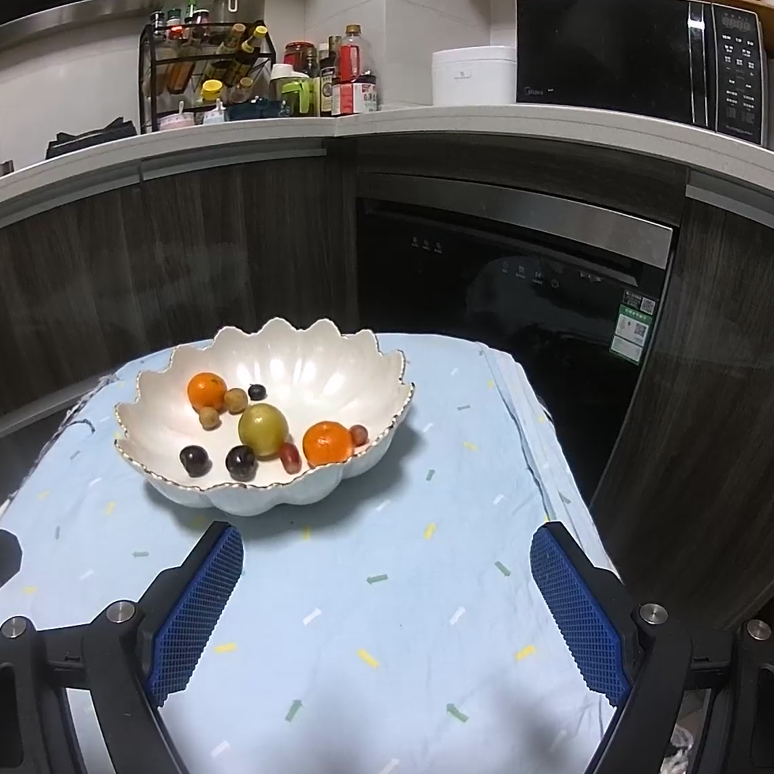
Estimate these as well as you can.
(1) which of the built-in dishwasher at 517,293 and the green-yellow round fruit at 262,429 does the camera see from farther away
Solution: the built-in dishwasher
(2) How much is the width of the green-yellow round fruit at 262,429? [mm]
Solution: 48 millimeters
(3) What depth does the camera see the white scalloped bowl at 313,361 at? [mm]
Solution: 478 millimeters
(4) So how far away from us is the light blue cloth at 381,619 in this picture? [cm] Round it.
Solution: 25 centimeters
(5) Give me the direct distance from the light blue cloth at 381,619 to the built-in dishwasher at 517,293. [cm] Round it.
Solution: 47 centimeters
